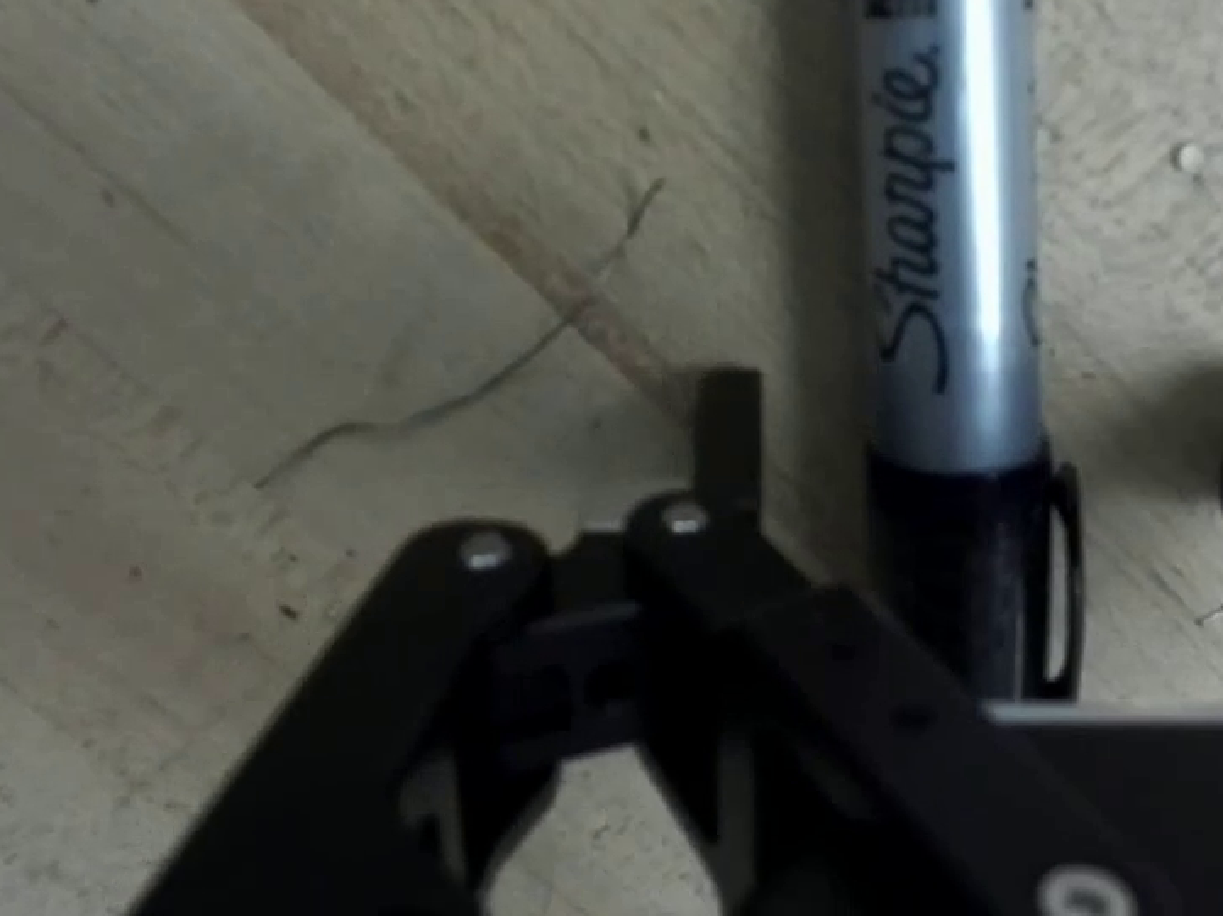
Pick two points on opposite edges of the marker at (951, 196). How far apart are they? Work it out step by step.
Physical span ≈ 1.9 cm
Endpoints: (866, 200), (1035, 194)
Span in pixels = √((1035 - 866)² + (200 - 194)²) = 169 px
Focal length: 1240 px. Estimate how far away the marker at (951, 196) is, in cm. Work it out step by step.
Depth = focal length × physical span / span in pixels = 1240 × 1.9 / 169 = 13.9 cm
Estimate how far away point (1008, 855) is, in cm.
7.3
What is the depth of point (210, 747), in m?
0.175
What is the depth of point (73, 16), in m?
0.152
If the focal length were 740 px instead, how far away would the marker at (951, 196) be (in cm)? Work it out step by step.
Depth = focal length × physical span / span in pixels = 740 × 1.9 / 169 = 8.3 cm
